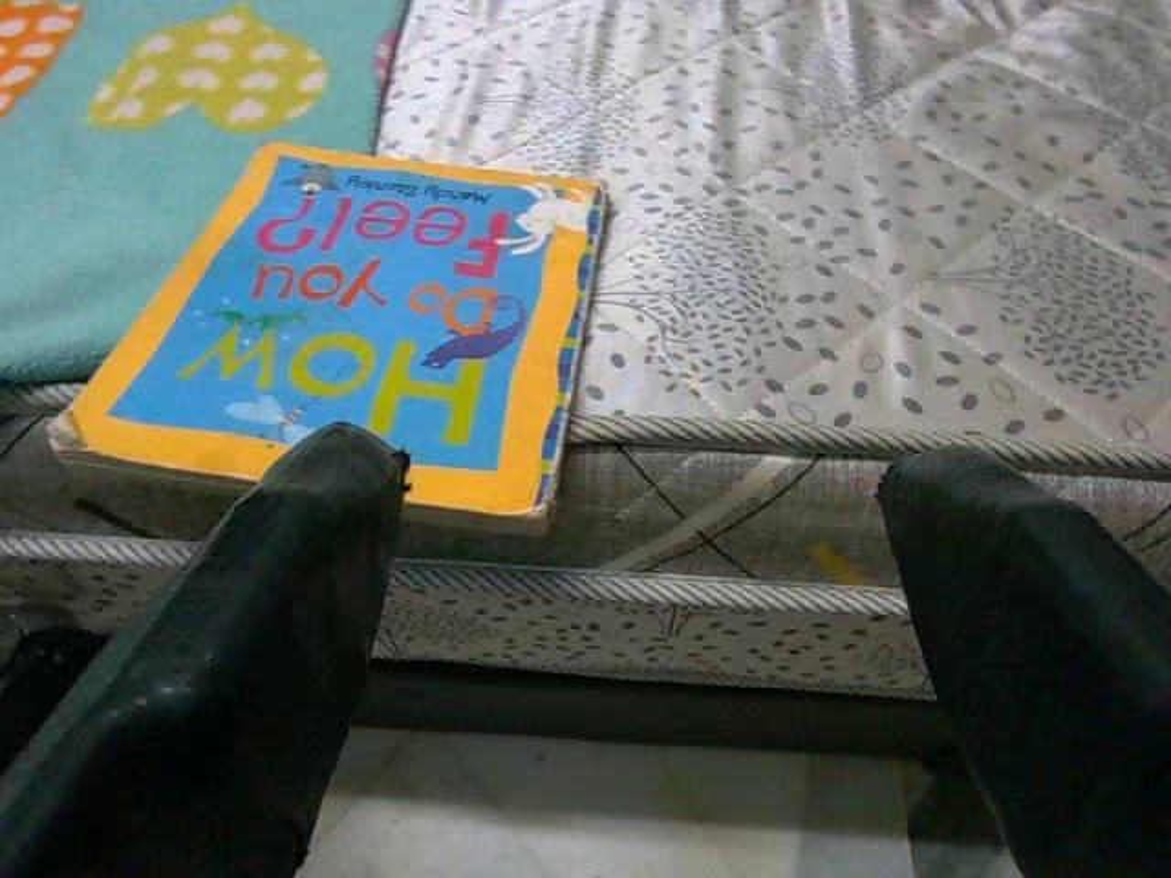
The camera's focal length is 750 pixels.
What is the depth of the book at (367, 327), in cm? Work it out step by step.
Physical span ~ 16.4 cm
Edges: (156, 294), (577, 360)
Span in pixels = sqrt((577 - 156)**2 + (360 - 294)**2) = 426 px
Distance = focal length * physical span / span in pixels = 750 * 16.4 / 426 = 28.9 cm
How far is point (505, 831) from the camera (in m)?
0.56
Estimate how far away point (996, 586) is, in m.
0.07
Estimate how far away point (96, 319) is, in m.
0.28
